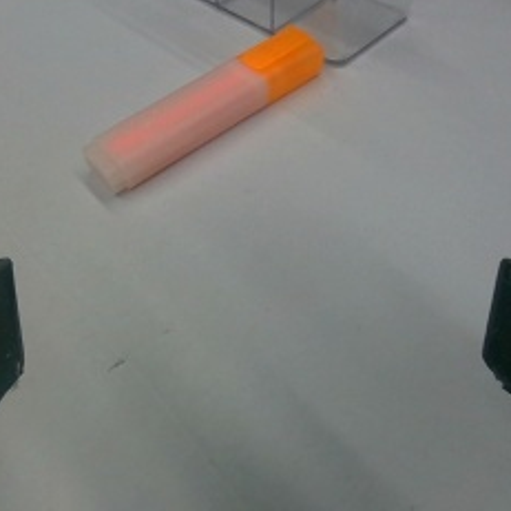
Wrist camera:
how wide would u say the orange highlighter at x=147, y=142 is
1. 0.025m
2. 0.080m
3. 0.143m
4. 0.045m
1
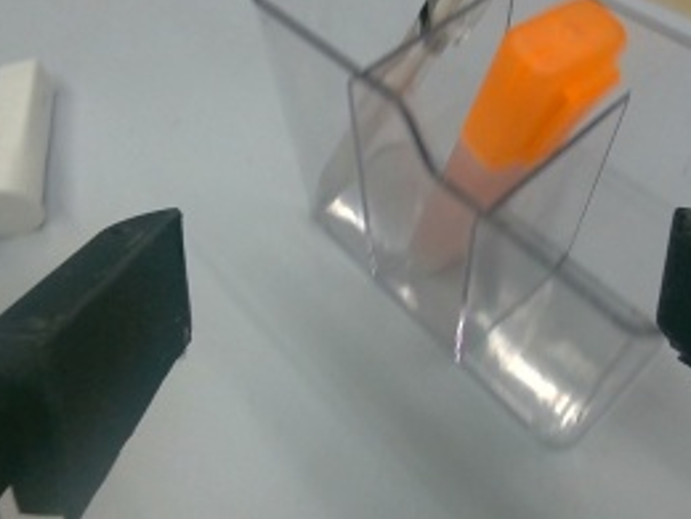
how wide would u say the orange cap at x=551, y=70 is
0.021m
